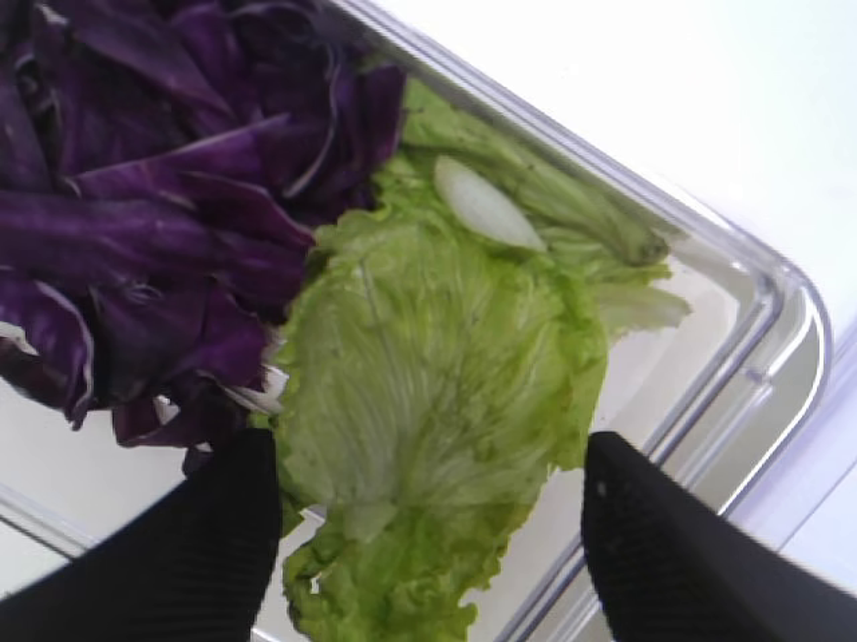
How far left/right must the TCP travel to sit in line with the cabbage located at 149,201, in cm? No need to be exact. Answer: 6 cm left
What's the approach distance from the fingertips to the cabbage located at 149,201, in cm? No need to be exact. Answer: 5 cm
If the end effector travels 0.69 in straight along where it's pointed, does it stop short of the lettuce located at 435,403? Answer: yes
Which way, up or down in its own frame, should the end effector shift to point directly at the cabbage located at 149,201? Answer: up
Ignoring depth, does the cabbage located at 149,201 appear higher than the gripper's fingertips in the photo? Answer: yes
